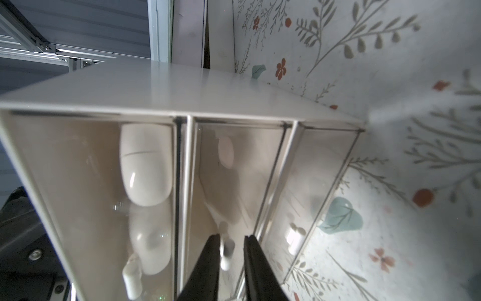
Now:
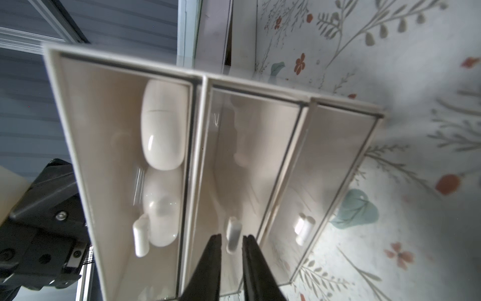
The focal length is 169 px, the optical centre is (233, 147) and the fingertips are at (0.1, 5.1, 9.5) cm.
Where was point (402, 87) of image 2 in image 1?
[381, 103]
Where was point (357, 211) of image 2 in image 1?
[343, 217]
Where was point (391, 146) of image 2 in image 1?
[371, 158]
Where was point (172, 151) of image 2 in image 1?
[159, 188]
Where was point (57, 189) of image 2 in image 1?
[26, 228]
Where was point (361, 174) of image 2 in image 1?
[345, 183]
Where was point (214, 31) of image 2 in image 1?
[190, 32]
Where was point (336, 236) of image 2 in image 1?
[325, 240]
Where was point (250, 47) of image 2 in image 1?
[228, 46]
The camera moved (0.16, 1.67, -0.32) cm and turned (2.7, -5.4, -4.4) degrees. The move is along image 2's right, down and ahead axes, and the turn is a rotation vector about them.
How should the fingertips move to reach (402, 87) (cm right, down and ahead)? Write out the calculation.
In image 1: (381, 103)
Lens distortion: small
Corrected for the turn = (381, 103) rotated by (-2.7, 5.4, 4.4) degrees = (413, 121)
Disparity in y = 121 − 87 = 34 px
Pixels from centre = 121 − 147 = -26 px
Depth = (focal length × move down − pixels from centre × move ahead) / disparity = (169 × 1.67 − (-26) × (-0.32)) / 34 = (282.23 − 8.32) / 34 = 273.91 / 34 = 8.1 cm
Right of the camera ≈ 8.2 cm
Down from the camera ≈ -2.7 cm
From the fingertips = (right, down, depth) − fingertips = (8.2, -2.7, 8.1) − (0.1, 5.1, 9.5) = (8.1, -7.8, -1.4) cm
Would closing now pinch that exact spot? no
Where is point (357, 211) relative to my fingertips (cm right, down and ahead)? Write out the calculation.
In image 1: (343, 217)
Lens distortion: small
Corrected for the turn = (343, 217) rotated by (-2.7, 5.4, 4.4) degrees = (363, 242)
Disparity in y = 242 − 211 = 31 px
Pixels from centre = 242 − 147 = 95 px
Depth = (focal length × move down − pixels from centre × move ahead) / disparity = (169 × 1.67 − 95 × (-0.32)) / 31 = (282.23 − (-30.4)) / 31 = 312.63 / 31 = 10.1 cm
Right of the camera ≈ 7.5 cm
Down from the camera ≈ 3.6 cm
From the fingertips = (right, down, depth) − fingertips = (7.5, 3.6, 10.1) − (0.1, 5.1, 9.5) = (7.4, -1.5, 0.6) cm
Would closing now pinch that exact spot? no
